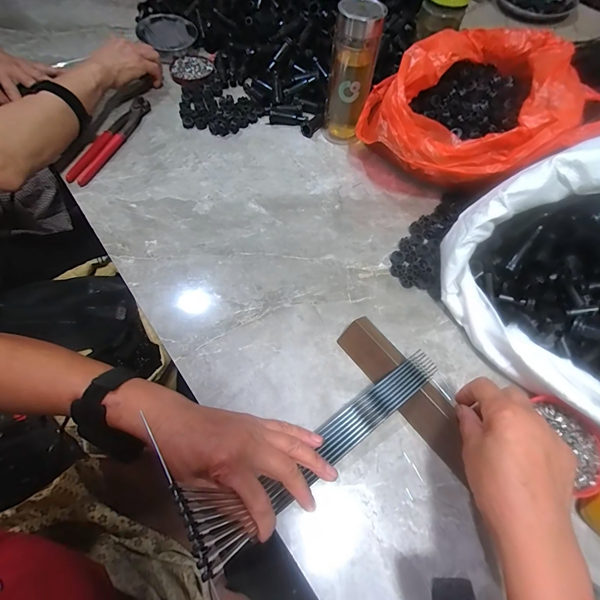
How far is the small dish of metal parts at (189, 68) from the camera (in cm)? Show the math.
Opposite edges: (169, 73), (213, 63)
Real size parallel to the image plane ≈ 8.5 cm
Size in pixels = √((213 − 169)² + (73 − 63)²) = 45 px
Focal length ≈ 330 px
Depth = focal length × real size ÷ size in pixels = 330 × 8.5 ÷ 45 = 62.3 cm
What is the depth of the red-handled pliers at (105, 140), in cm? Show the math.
Opposite edges: (146, 99), (70, 184)
Real size parallel to the image plane ≈ 18.3 cm
Size in pixels = √((146 − 70)² + (184 − 99)²) = 114 px
Depth = focal length × real size ÷ size in pixels = 330 × 18.3 ÷ 114 = 53.0 cm
